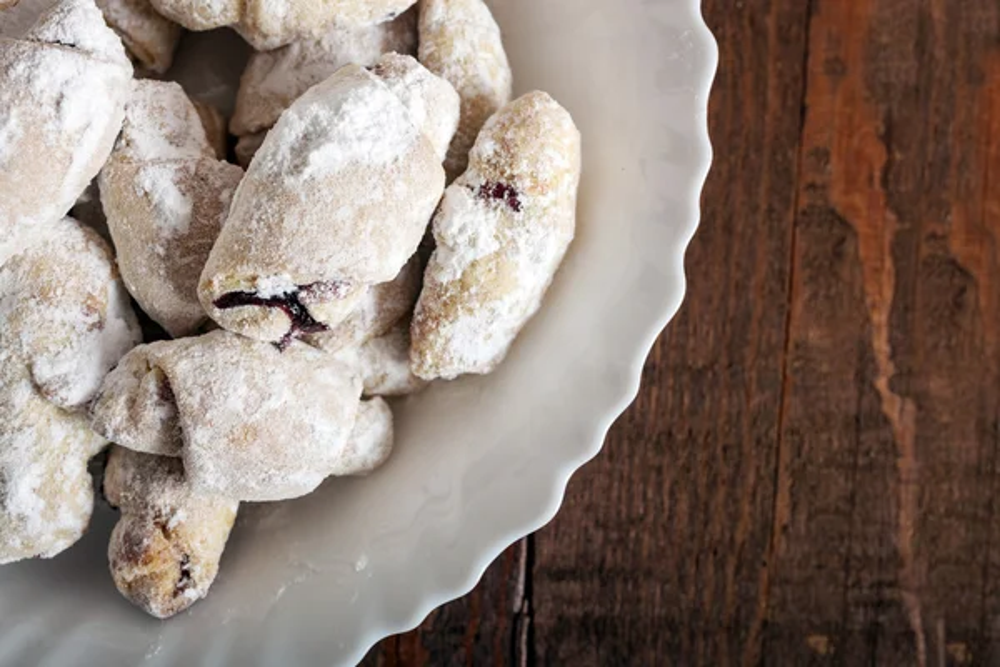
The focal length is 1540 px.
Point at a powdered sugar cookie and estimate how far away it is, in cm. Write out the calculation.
Pixel: (332, 202)
Endpoints: (235, 329), (429, 72)
Span in the image = √((429 - 235)² + (329 - 72)²) = 322 px
Actual span ≈ 6.5 cm
Depth = focal length × actual span / span in the image = 1540 × 6.5 / 322 = 31.1 cm
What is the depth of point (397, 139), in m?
0.313
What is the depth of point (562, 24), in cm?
34.5
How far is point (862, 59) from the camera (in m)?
0.395
